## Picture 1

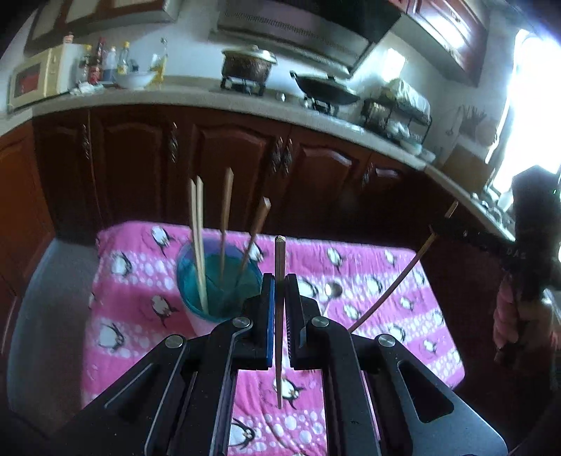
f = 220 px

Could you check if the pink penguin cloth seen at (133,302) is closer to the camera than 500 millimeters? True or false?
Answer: true
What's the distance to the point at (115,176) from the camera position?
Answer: 678 millimeters
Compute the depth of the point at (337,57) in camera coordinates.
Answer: 937 millimeters
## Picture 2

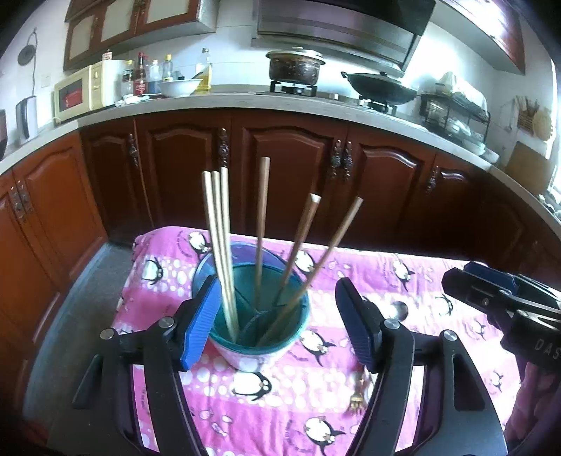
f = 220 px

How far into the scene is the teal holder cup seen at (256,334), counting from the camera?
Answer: 233 millimeters
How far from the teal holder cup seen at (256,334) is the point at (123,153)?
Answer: 891 millimeters
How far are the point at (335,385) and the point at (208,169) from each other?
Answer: 758 millimeters
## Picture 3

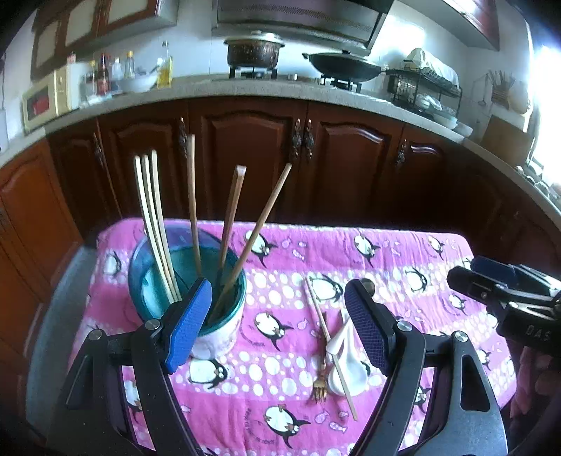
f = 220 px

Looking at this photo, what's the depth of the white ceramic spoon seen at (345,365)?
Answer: 238 millimeters
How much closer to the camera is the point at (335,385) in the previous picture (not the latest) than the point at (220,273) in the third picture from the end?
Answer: 81 millimeters
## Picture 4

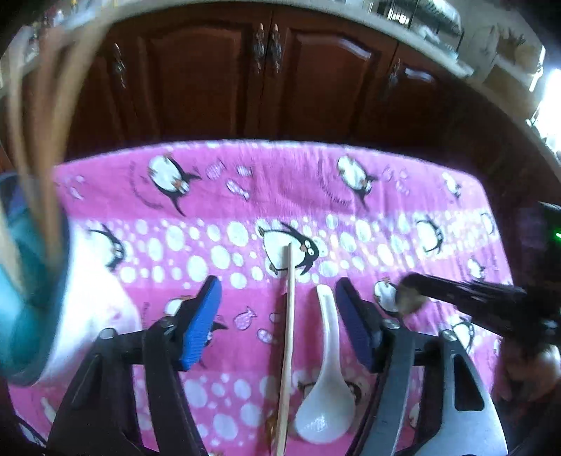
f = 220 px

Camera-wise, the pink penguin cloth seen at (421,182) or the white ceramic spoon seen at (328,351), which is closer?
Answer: the white ceramic spoon
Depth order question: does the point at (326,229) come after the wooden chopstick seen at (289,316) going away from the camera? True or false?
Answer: true
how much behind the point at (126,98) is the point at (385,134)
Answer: 287 millimeters
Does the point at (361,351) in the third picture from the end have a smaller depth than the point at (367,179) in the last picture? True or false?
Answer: true
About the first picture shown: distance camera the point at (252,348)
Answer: 67 millimeters
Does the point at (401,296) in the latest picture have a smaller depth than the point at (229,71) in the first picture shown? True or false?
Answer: true
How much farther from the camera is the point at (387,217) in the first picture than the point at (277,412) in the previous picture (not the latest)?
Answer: 959 millimeters
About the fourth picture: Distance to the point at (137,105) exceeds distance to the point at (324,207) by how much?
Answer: 249 millimeters
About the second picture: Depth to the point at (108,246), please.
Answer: 1001 millimeters
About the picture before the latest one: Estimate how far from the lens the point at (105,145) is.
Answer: 600 millimeters
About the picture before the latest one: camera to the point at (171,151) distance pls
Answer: 675 millimeters
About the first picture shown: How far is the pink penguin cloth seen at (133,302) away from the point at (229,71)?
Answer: 884 millimeters
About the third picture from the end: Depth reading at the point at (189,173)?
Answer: 763 millimeters
